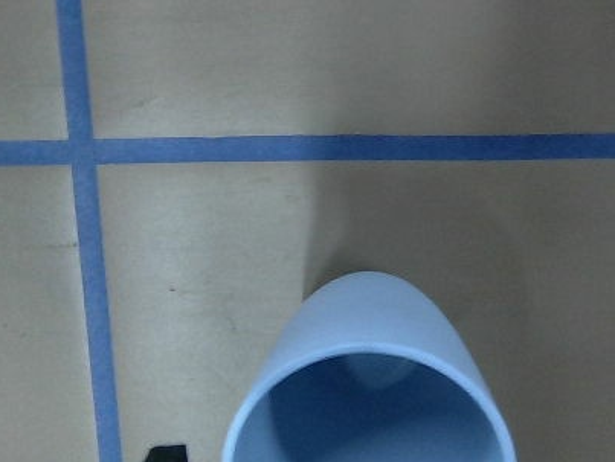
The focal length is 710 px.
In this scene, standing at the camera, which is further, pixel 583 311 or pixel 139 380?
pixel 139 380

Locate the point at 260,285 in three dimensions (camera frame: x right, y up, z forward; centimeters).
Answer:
(-1.9, -2.2, 29.1)

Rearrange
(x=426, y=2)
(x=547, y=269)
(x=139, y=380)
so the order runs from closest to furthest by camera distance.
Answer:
(x=426, y=2)
(x=547, y=269)
(x=139, y=380)

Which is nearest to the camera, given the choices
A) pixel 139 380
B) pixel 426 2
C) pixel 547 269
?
pixel 426 2

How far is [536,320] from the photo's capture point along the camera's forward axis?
0.933 feet

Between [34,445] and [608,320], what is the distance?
9.81 inches

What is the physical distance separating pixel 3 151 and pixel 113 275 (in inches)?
2.55

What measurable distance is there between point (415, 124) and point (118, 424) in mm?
180

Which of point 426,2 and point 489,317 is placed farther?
point 489,317

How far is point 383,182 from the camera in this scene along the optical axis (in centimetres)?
27.6

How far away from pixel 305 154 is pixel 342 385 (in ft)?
0.314

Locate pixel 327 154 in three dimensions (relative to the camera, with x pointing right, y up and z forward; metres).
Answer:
(0.008, 0.030, 0.275)

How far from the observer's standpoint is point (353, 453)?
0.263 m

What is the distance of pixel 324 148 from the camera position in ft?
0.899

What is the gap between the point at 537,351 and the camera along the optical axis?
28.8 cm

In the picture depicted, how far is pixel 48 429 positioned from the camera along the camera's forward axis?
1.038ft

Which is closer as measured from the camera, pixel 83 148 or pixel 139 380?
pixel 83 148

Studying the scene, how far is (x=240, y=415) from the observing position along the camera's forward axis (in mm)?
194

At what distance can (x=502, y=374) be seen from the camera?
292mm

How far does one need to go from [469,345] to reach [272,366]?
0.383ft

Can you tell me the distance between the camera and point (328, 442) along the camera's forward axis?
0.264 meters

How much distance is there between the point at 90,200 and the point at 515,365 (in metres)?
0.185

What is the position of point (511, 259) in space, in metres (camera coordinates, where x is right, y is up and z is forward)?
(0.082, -0.012, 0.279)
